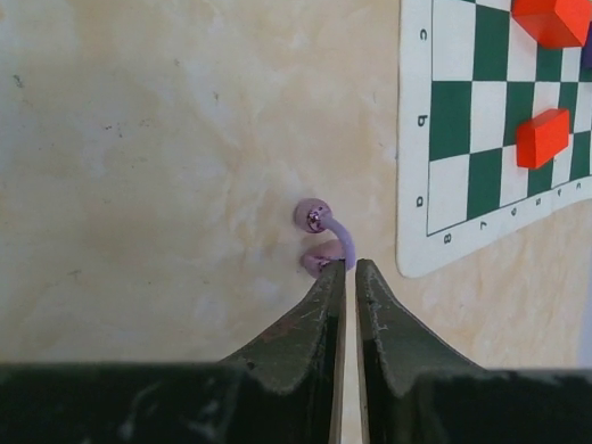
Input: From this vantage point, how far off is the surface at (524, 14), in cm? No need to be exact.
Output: About 25 cm.
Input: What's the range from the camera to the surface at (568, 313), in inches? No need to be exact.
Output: 16 in or so.
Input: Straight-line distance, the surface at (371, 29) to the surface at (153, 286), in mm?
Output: They're about 124 mm apart.
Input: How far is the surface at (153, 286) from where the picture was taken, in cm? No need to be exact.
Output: The depth is 15 cm.
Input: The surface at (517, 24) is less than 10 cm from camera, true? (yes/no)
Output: No
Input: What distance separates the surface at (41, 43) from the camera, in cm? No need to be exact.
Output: 12 cm or so.
